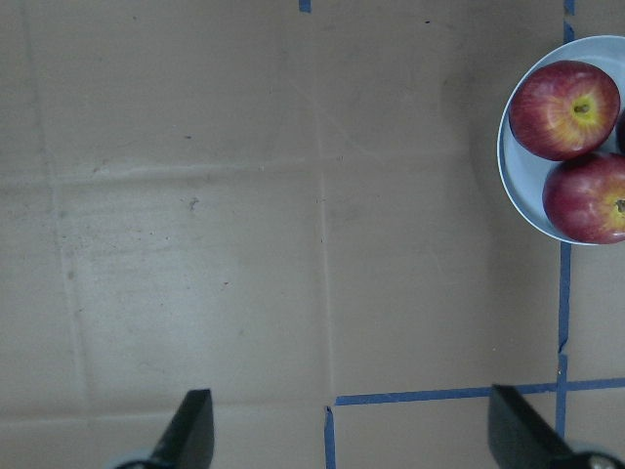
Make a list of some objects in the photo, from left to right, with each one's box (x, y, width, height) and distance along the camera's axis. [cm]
- white bowl: [497, 35, 128, 210]; 41.3 cm
- red apple: [510, 61, 110, 100]; 34.4 cm
- red apple: [543, 152, 82, 92]; 36.3 cm

